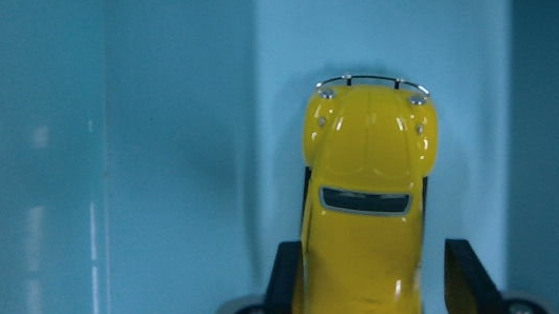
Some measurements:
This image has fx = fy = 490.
Tell me how to nudge the arm so it's aiming right at the car at (366, 197).
Options: left: 0.3 cm and down: 2.6 cm | left: 0.3 cm and up: 2.6 cm
left: 0.3 cm and up: 2.6 cm
